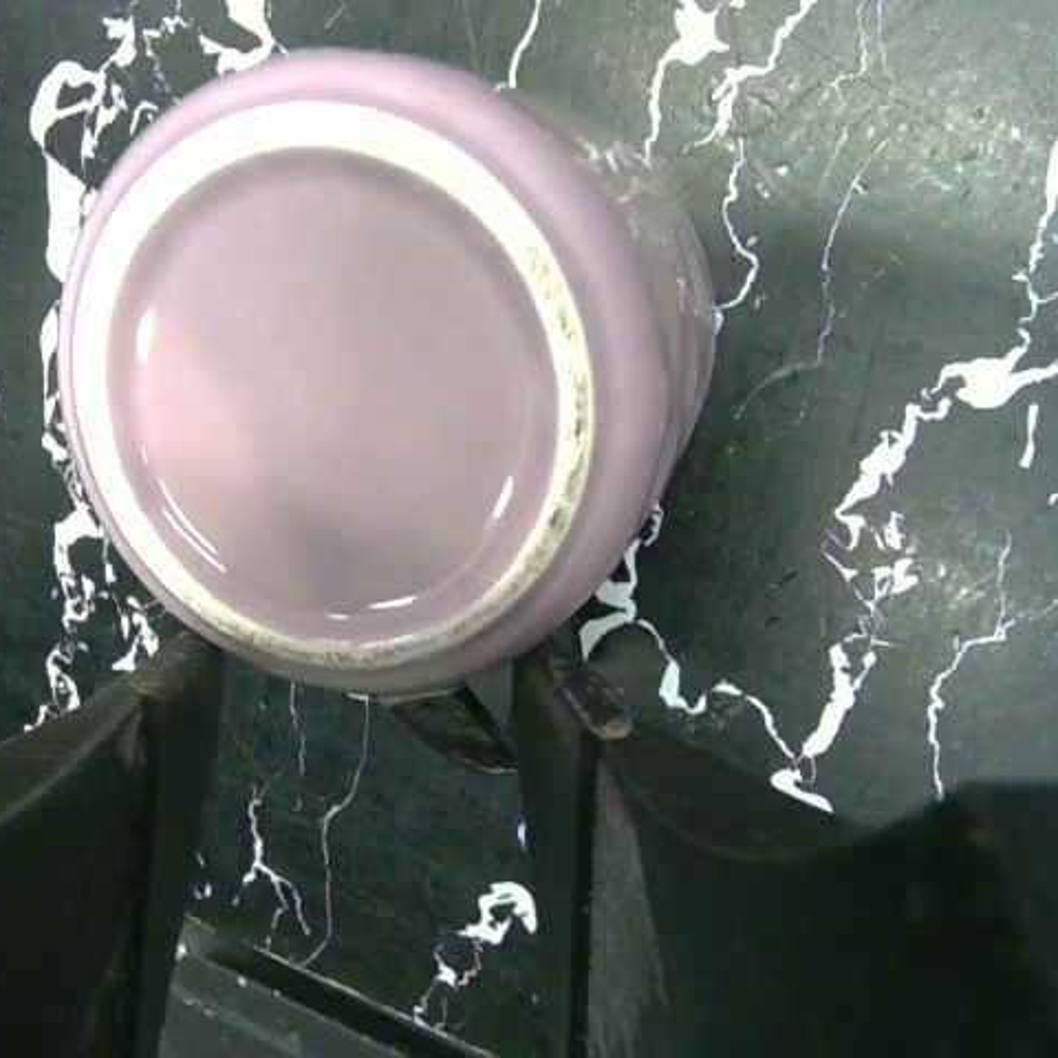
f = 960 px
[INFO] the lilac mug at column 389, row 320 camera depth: 11.1 centimetres
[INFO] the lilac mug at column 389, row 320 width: 7.7 centimetres
